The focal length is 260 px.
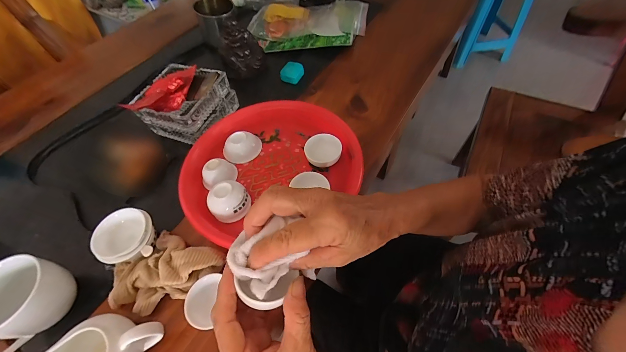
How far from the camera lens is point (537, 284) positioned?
20.2 centimetres

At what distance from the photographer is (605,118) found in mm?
826

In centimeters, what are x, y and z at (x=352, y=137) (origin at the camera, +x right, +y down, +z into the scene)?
(5.9, -5.8, 39.6)

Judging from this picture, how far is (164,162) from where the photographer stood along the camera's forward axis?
435 mm

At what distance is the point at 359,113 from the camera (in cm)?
45.9

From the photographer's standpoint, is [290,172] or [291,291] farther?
[290,172]

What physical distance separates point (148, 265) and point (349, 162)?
11.11 inches

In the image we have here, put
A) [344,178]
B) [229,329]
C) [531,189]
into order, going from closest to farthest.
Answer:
[229,329] < [531,189] < [344,178]

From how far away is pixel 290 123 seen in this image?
44.1 cm

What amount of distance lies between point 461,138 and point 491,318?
125.0 cm

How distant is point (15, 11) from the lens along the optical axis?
3.119 ft

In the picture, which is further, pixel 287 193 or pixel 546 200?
pixel 546 200

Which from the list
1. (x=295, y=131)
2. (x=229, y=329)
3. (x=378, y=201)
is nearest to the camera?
(x=229, y=329)

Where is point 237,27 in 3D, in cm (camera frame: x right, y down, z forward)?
(-14.9, -29.2, 51.9)

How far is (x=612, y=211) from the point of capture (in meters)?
0.189

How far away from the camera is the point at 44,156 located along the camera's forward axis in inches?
18.03

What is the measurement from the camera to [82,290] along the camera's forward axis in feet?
1.131

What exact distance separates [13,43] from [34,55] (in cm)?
6.5

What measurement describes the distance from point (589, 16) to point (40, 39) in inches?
72.80

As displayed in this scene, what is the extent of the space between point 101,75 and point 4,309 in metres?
0.645

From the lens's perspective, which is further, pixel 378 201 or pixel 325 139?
pixel 325 139

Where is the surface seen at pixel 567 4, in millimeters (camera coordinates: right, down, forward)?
(1404, -944, 1456)

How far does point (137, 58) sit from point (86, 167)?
1.430 ft
